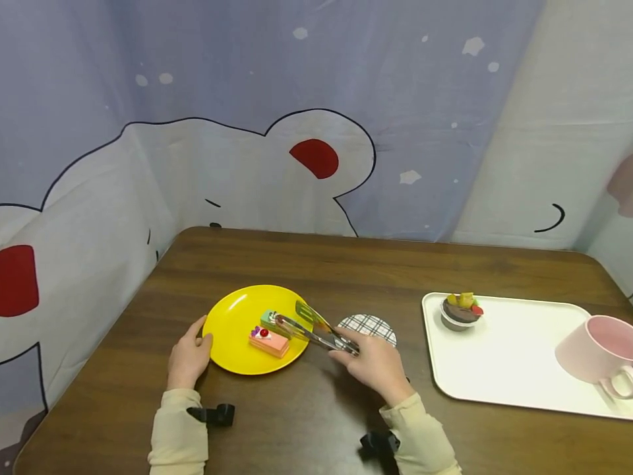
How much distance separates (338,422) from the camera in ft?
1.591

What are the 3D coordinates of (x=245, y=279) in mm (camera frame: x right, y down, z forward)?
(-165, 107, 737)

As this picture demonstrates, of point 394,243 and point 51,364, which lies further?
point 394,243

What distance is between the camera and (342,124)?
618mm

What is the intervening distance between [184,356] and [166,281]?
0.917 ft

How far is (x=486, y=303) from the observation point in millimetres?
652

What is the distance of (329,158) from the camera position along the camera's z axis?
0.673m

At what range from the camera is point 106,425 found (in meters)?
0.471

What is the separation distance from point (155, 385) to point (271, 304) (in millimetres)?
237

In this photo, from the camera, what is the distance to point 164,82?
0.583 meters

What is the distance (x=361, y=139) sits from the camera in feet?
2.070

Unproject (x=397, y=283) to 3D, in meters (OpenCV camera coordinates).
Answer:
(0.175, 0.110, 0.705)

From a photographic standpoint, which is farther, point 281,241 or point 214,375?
point 281,241

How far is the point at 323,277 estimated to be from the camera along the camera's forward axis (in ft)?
2.390

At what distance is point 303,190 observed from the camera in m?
0.746

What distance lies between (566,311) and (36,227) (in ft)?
3.064

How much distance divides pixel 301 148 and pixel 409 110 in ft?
0.727

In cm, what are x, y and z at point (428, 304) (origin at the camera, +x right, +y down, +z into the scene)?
(21.9, 14.4, 63.5)

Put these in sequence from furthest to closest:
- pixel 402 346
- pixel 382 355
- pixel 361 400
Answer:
pixel 402 346
pixel 361 400
pixel 382 355

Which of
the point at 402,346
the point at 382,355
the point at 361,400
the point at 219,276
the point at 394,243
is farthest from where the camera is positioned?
the point at 394,243

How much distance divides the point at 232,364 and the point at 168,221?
1.449ft

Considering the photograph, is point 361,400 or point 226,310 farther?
point 226,310

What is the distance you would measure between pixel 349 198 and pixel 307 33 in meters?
0.359
